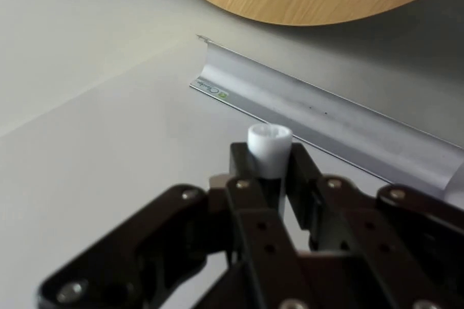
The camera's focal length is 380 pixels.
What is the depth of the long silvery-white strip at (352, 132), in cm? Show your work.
Actual span ≈ 30.5 cm
Opposite edges: (203, 69), (452, 175)
Span in pixels = √((452 - 203)² + (175 - 69)²) = 271 px
Depth = focal length × actual span / span in pixels = 380 × 30.5 / 271 = 42.8 cm
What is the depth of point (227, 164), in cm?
39.1
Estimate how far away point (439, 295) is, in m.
0.07
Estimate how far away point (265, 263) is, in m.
0.08
